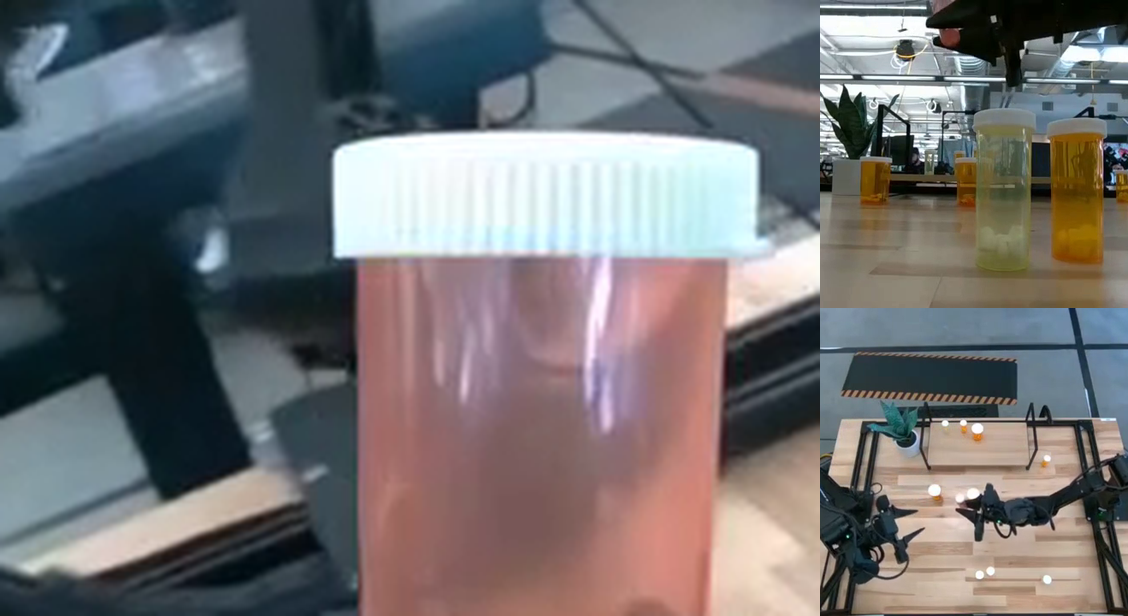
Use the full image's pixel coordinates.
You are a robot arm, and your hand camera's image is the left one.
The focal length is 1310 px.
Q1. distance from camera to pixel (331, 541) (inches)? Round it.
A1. 20 inches.

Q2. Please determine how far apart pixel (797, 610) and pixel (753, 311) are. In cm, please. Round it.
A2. 22 centimetres.

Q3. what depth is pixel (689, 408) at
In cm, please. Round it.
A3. 8 centimetres.

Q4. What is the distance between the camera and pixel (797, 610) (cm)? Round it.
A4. 43 centimetres.

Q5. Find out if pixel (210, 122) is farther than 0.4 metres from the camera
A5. Yes.

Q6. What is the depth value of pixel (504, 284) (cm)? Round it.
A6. 8 centimetres.

